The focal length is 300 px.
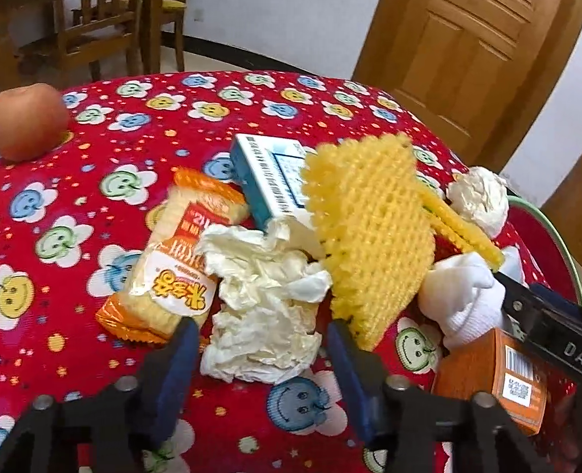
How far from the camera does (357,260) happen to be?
103 mm

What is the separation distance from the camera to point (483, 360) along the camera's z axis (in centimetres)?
10.9

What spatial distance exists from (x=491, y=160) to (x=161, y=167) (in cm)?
174.8

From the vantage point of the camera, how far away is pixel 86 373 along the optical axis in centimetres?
10.3

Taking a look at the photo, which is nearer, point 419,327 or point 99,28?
point 419,327

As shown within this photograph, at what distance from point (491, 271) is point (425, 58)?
1.75m

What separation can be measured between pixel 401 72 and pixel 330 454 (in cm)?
189.0

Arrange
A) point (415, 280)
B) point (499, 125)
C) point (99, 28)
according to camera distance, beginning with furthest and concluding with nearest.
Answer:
point (499, 125), point (99, 28), point (415, 280)

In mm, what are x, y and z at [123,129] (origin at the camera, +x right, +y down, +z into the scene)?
(-139, -92, 217)

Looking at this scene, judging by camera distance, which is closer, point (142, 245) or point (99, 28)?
point (142, 245)

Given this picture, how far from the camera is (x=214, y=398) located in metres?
0.12

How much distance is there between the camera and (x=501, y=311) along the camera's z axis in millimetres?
132

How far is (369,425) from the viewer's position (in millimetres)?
65

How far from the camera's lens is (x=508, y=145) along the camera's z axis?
1260mm

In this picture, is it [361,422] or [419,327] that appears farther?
[419,327]

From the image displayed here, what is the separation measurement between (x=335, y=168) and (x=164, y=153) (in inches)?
6.29

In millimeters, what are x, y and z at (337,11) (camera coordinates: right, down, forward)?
(271, -1195, 1279)

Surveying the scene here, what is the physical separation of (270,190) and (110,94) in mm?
231

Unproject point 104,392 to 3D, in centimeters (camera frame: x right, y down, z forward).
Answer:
(-5.0, 4.2, 6.3)

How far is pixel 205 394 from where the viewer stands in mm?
115

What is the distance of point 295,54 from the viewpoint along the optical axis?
155.7 centimetres

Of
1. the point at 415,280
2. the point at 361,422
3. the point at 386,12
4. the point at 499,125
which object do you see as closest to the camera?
the point at 361,422
